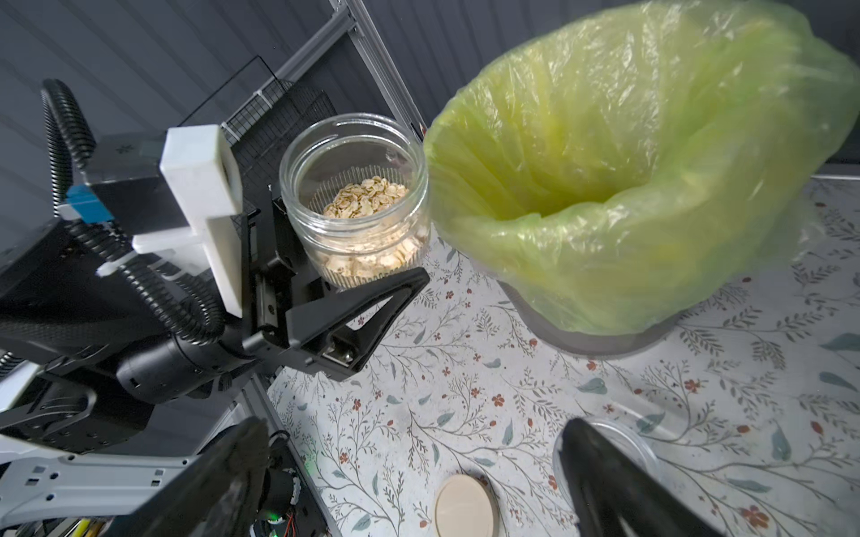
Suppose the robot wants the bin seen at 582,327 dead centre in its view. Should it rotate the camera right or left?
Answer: right
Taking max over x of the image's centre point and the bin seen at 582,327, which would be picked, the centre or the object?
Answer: the object
